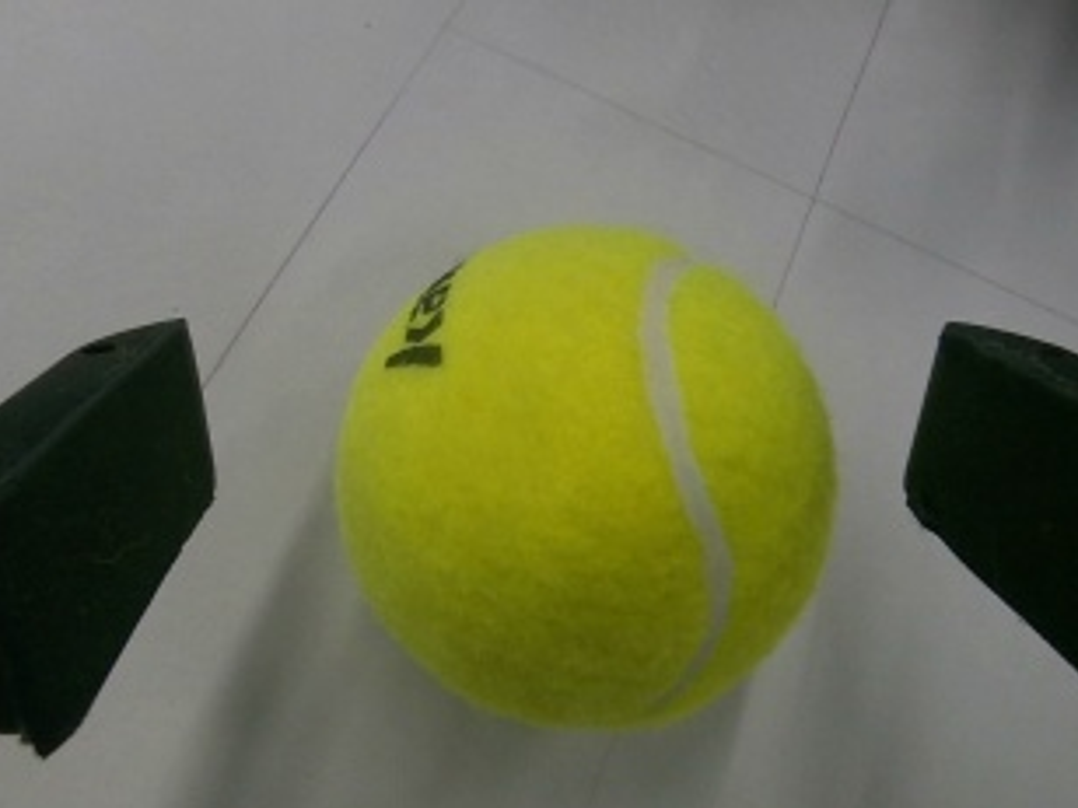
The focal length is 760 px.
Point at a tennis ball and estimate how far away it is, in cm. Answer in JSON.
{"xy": [586, 470], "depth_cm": 7.6}
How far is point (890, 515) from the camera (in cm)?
14.8
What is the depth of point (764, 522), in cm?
8.1
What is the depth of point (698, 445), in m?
0.078
